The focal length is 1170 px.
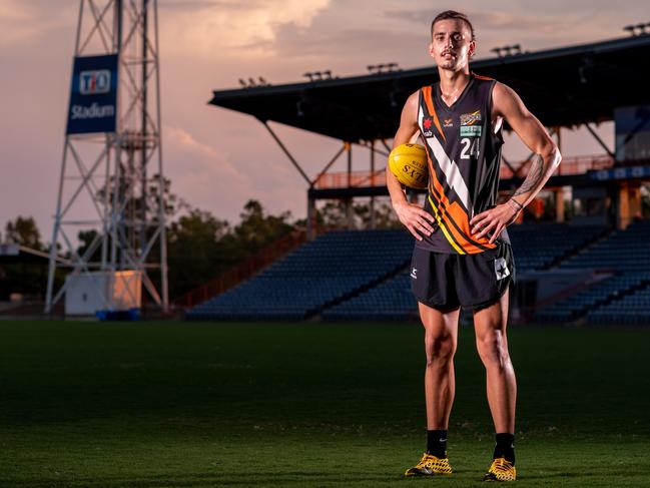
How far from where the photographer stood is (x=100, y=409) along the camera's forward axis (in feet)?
37.5

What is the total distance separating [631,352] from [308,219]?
36880 millimetres

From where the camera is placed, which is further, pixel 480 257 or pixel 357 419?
pixel 357 419

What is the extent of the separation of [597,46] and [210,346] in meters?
22.2

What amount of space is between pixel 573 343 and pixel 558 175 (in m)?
24.5

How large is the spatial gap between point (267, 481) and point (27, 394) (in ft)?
23.5

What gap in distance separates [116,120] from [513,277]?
51236 mm

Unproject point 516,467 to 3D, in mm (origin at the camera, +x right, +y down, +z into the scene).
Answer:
(1182, 1380, 7230)

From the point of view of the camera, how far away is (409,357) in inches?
847

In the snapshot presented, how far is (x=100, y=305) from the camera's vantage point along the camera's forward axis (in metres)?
57.3

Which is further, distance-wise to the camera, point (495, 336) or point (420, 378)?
point (420, 378)

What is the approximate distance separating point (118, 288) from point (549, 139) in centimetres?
5256

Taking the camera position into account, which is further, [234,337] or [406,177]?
[234,337]

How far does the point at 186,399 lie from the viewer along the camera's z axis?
12.7m

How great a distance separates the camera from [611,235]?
49.2m

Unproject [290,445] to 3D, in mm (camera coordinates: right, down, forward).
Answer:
(-248, 1469, 8539)

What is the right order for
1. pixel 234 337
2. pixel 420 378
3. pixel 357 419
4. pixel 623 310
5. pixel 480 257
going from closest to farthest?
pixel 480 257
pixel 357 419
pixel 420 378
pixel 234 337
pixel 623 310

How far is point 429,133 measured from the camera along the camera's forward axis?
6.85 metres

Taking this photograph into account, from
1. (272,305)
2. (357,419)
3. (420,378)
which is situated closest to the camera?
(357,419)

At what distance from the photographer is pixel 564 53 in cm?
4241

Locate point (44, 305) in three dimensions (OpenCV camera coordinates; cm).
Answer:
(-1487, 324, 6206)

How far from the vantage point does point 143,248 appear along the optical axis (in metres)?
59.0

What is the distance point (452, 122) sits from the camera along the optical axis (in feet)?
22.1
